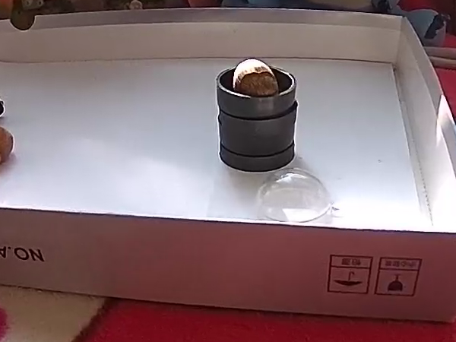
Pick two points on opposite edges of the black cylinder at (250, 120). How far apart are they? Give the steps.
Real span ≈ 3.2 cm
Opposite edges: (218, 120), (295, 120)
Span in the image = 295 − 218 = 77 px
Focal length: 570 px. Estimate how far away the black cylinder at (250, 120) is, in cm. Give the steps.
Distance from the camera = focal length × real span / span in the image = 570 × 3.2 / 77 = 23.7 cm
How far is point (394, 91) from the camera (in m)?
0.31
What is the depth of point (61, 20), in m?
0.34
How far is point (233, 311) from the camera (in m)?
0.17
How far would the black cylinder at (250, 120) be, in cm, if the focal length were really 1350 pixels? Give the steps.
Distance from the camera = focal length × real span / span in the image = 1350 × 3.2 / 77 = 56.1 cm
